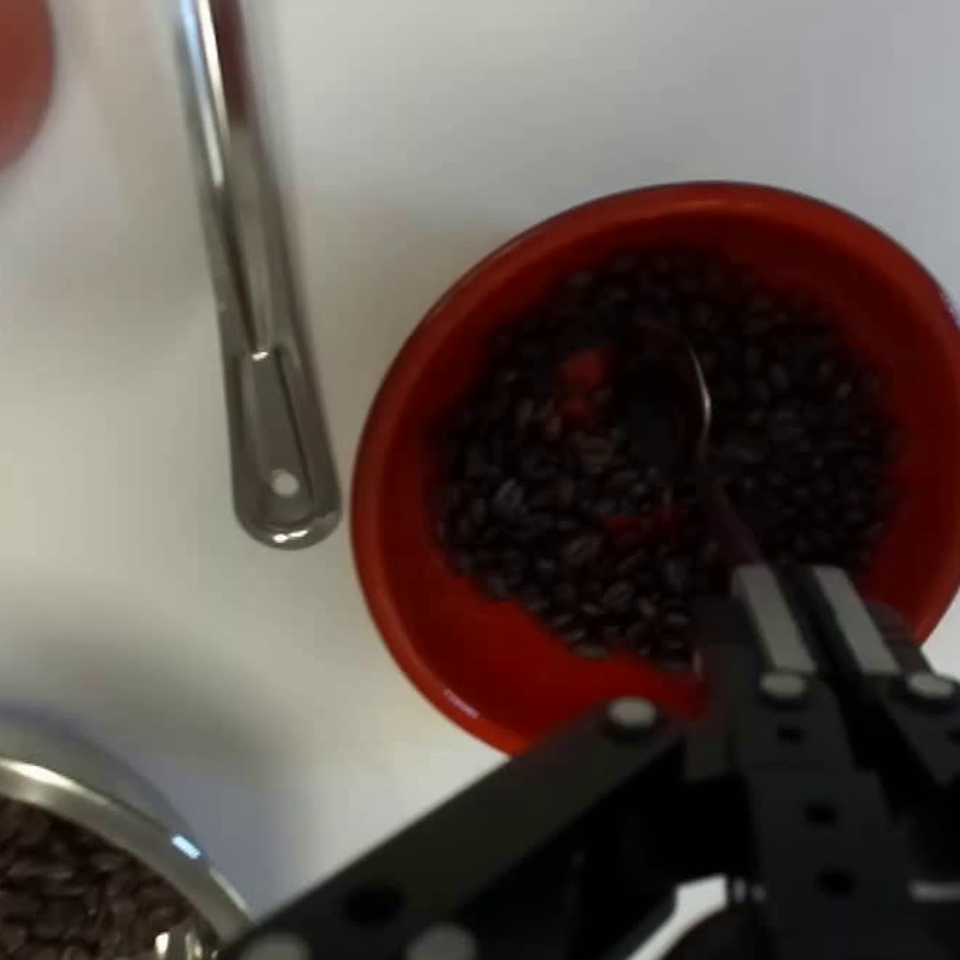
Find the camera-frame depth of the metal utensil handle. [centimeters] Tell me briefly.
Somewhere near 30.1 cm.
